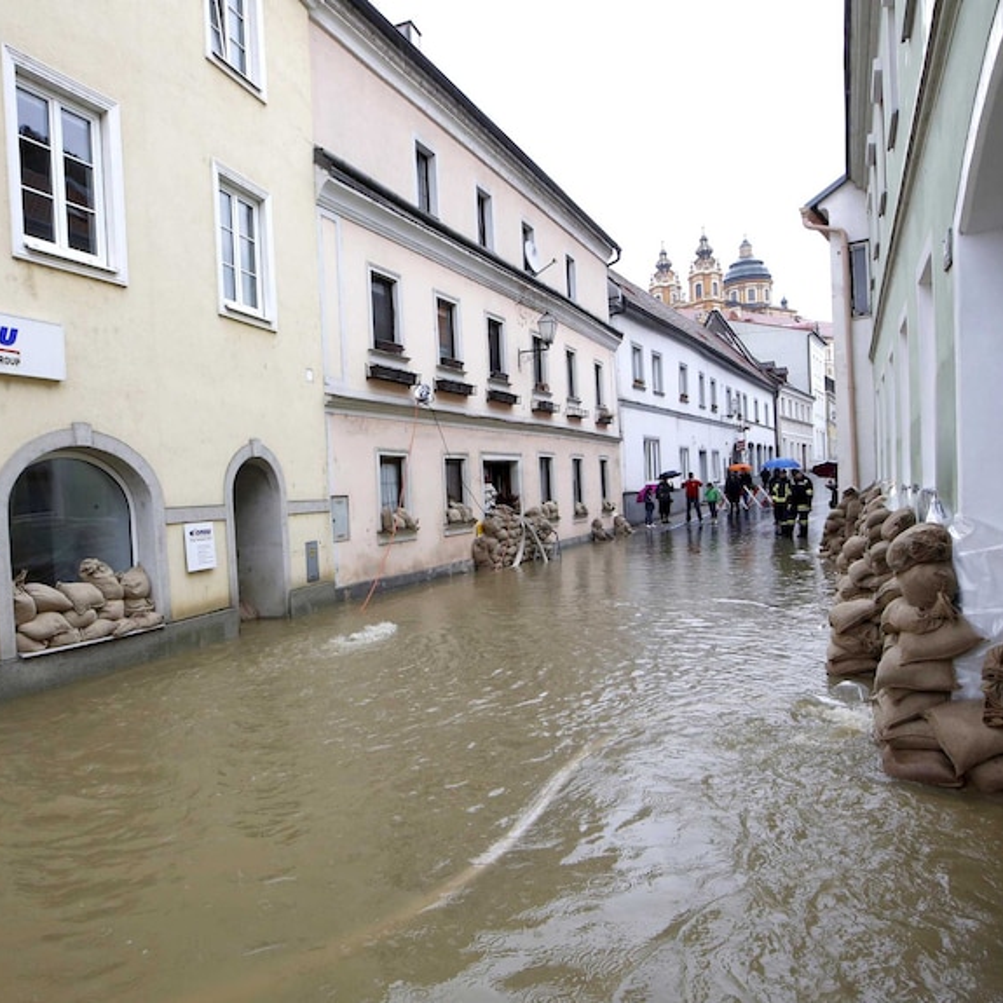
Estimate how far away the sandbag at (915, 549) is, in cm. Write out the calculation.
Edge pixels: (886, 556), (952, 540)
Real size ≈ 36.7 cm
Size in pixels = sqrt((952 - 886)^2 + (556 - 540)^2) = 68 px
Focal length ≈ 810 px
Distance = focal length * real size / size in pixels = 810 * 36.7 / 68 = 437.2 cm
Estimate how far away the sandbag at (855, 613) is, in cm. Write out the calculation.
Edge pixels: (828, 620), (876, 608)
Real size ≈ 38.0 cm
Size in pixels = sqrt((876 - 828)^2 + (620 - 608)^2) = 49 px
Distance = focal length * real size / size in pixels = 810 * 38.0 / 49 = 628.2 cm
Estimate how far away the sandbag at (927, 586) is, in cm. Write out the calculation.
Edge pixels: (897, 586), (958, 586)
Real size ≈ 32.2 cm
Size in pixels = 958 - 897 = 61 px
Distance = focal length * real size / size in pixels = 810 * 32.2 / 61 = 427.6 cm
